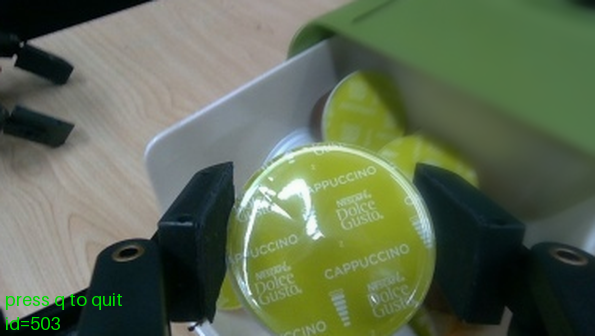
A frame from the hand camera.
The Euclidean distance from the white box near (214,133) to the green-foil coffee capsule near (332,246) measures 9.8 centimeters.
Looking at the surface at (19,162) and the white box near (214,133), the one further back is the surface at (19,162).
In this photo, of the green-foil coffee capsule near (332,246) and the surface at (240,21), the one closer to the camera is the green-foil coffee capsule near (332,246).
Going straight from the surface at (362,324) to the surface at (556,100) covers 12.9 centimeters.
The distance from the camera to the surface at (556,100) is 14.1 centimeters.
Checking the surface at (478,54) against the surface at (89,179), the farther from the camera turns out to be the surface at (89,179).
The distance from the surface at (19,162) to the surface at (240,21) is 28.5 centimeters.
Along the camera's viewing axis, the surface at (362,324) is 6.9 centimeters out.
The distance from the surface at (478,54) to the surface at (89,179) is 26.6 centimeters.
